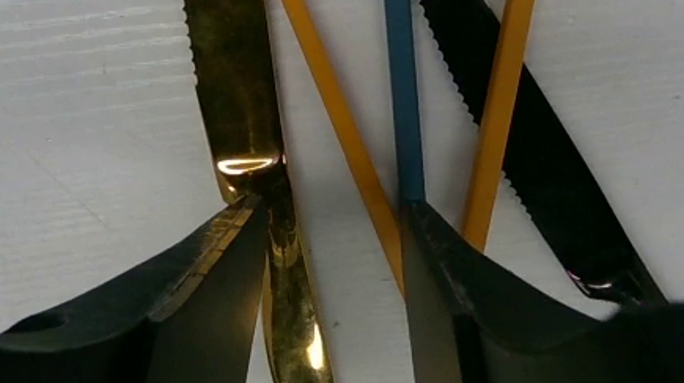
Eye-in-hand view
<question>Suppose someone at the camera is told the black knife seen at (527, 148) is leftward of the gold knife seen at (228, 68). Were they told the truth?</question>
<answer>No.</answer>
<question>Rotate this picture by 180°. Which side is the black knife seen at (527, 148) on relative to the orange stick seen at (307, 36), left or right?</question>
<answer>Left.</answer>
